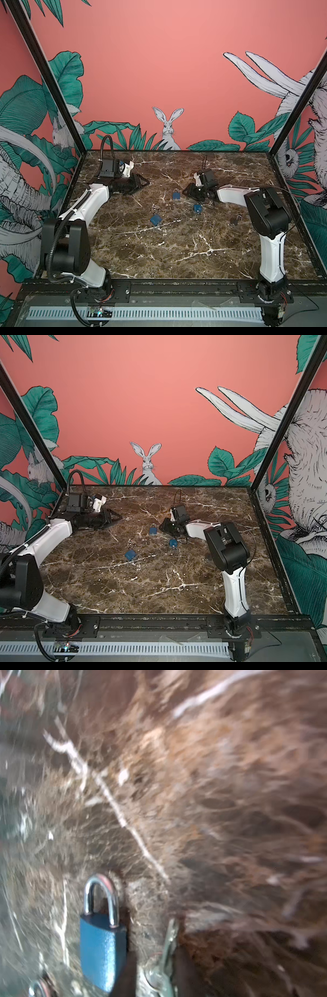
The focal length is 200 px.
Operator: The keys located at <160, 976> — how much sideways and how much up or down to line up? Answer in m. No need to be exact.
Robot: 0.00m to the right and 0.02m down should do it.
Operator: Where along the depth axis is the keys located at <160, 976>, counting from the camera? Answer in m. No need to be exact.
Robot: The depth is 0.11m.
